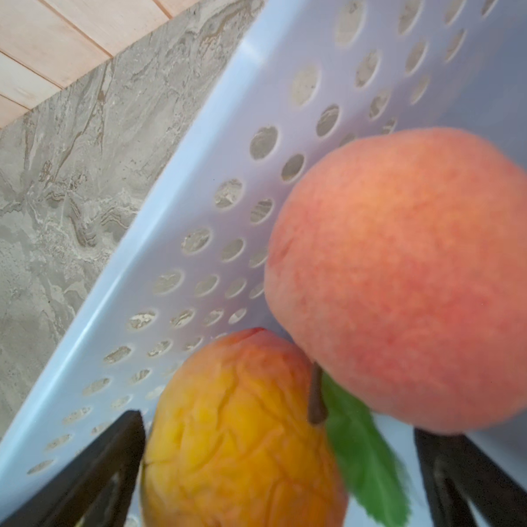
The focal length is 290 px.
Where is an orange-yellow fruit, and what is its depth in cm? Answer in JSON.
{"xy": [238, 462], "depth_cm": 6.6}
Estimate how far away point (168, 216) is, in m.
0.062
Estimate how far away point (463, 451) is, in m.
0.070
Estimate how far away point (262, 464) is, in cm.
6.6
